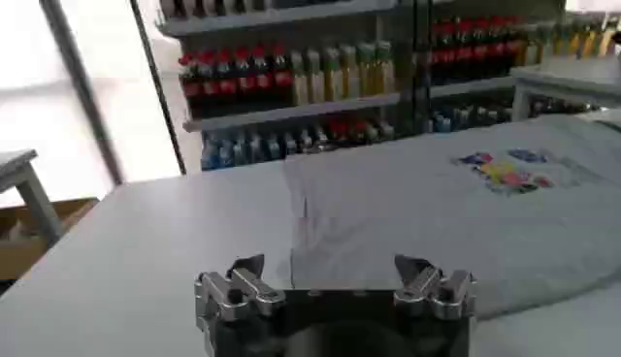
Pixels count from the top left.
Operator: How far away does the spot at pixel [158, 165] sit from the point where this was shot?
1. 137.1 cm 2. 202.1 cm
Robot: 2.
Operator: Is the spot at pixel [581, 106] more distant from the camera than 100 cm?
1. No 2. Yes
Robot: 2.
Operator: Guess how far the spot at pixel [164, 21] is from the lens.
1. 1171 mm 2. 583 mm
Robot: 1.
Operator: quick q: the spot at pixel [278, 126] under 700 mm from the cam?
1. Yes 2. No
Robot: 2.
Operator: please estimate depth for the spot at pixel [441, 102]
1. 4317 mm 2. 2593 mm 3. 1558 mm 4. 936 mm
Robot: 3.
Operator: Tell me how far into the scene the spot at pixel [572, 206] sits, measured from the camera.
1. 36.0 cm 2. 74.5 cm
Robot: 1.
